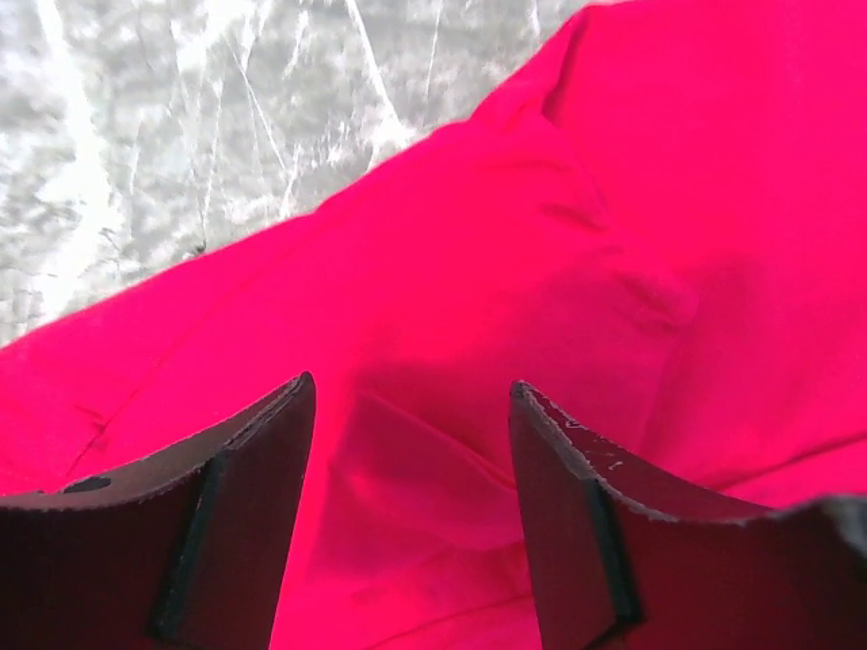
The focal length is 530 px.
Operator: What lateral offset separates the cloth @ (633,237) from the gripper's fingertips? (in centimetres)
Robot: 7.9 cm to the right
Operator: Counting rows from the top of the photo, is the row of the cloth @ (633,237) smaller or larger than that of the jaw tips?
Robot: smaller
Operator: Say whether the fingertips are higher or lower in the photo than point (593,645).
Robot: higher
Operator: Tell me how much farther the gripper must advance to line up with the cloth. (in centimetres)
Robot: roughly 6.9 cm
